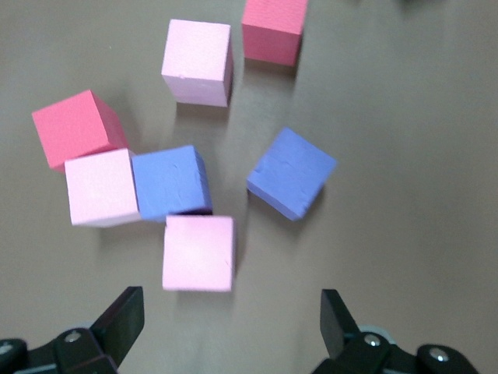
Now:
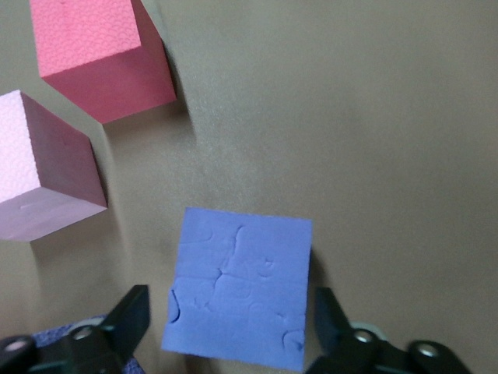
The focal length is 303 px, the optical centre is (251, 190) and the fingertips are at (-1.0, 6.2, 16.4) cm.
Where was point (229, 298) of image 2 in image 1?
[285, 174]
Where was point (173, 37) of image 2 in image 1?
[308, 26]
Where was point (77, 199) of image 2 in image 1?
[224, 95]
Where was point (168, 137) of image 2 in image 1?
[278, 85]
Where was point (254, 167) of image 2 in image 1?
[316, 126]
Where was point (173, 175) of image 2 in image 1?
[270, 107]
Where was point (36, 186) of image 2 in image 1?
[219, 79]
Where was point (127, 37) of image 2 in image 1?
[294, 25]
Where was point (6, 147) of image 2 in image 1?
[213, 52]
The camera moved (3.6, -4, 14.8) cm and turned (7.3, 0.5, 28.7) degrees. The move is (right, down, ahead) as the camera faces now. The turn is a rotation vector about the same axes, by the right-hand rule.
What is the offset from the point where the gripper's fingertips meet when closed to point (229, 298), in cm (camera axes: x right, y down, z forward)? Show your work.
In image 1: (285, 174)
Lens distortion: small
With the camera's turn undone = (285, 174) rotated by (-7.3, -0.5, -28.7) degrees = (280, 197)
Disparity in y = 197 − 298 = -101 px
Pixels from centre = 197 − 190 = 7 px
Depth = (focal length × move down − pixels from centre × move ahead) ÷ disparity = (303 × (-4) − 7 × 14.8) ÷ (-101) = (-1212 − 103.6) ÷ (-101) = -1315.6 ÷ (-101) = 13.0 cm
Right of the camera = (x − centre x) × depth ÷ focal length = (229 − 251) × 13.0 ÷ 303 = -0.9 cm
Down from the camera = (y − centre y) × depth ÷ focal length = (298 − 190) × 13.0 ÷ 303 = 4.6 cm
From the fingertips = (right, down, depth) − fingertips = (-0.9, 4.6, 13.0) − (-1.0, 6.2, 16.4) = (0.1, -1.6, -3.4) cm
Between the fingers? no
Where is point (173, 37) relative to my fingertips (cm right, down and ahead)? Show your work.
In image 1: (308, 26)
Lens distortion: small
With the camera's turn undone = (308, 26) rotated by (-7.3, -0.5, -28.7) degrees = (231, 66)
Disparity in x = 231 − 173 = 58 px
Pixels from centre = 231 − 251 = -20 px
Depth = (focal length × move right − pixels from centre × move ahead) ÷ disparity = (303 × 3.6 − (-20) × 14.8) ÷ 58 = (1090.8 − (-296)) ÷ 58 = 1386.8 ÷ 58 = 23.9 cm
Right of the camera ≈ -6.3 cm
Down from the camera ≈ -12.2 cm
From the fingertips = (right, down, depth) − fingertips = (-6.3, -12.2, 23.9) − (-1.0, 6.2, 16.4) = (-5.3, -18.4, 7.5) cm
Between the fingers? no
